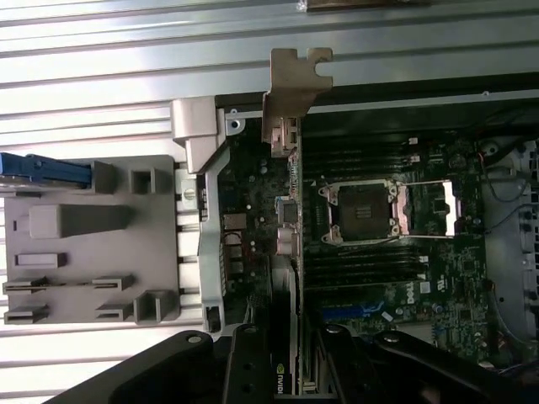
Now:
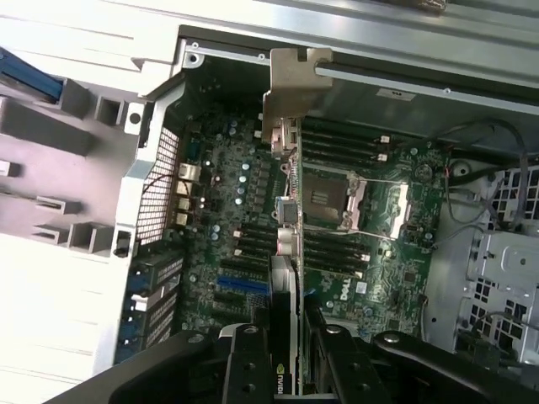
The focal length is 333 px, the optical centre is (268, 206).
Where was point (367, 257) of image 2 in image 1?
[426, 258]
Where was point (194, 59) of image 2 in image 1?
[235, 125]
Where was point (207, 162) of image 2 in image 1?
[248, 206]
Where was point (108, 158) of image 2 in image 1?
[147, 225]
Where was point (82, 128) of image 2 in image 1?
[116, 203]
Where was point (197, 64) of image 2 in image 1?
[240, 129]
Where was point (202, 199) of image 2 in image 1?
[252, 243]
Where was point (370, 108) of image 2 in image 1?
[398, 118]
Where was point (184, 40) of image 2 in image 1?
[222, 110]
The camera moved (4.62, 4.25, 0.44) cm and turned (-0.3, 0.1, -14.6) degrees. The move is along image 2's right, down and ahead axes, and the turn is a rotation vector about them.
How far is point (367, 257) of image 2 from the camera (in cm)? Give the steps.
Match in image 1: (426, 258)
Lens distortion: small
Corrected for the turn = (426, 258) rotated by (0.3, -0.1, 14.6) degrees = (407, 294)
Parallax in x = 407 - 367 = 40 px
Pixels from centre = 407 - 268 = 139 px
Depth = (focal length * move right - pixels from centre * move ahead) / parallax = (333 * 4.62 - 139 * 0.44) / 40 = (1538.46 - 61.16) / 40 = 1477.3 / 40 = 36.9 cm
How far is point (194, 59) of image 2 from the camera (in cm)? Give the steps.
Match in image 1: (235, 125)
Lens distortion: small
Corrected for the turn = (235, 125) rotated by (0.3, -0.1, 14.6) degrees = (256, 117)
Parallax in x = 256 - 194 = 62 px
Pixels from centre = 256 - 268 = -12 px
Depth = (focal length * move right - pixels from centre * move ahead) / parallax = (333 * 4.62 - (-12) * 0.44) / 62 = (1538.46 - (-5.28)) / 62 = 1543.74 / 62 = 24.9 cm
